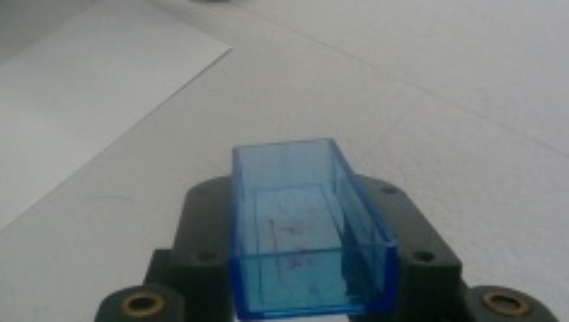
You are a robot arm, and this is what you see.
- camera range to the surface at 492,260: 19 cm.
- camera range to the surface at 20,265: 21 cm.
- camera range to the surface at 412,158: 23 cm.
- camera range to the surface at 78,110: 26 cm.
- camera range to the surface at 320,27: 29 cm.
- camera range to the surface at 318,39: 28 cm.
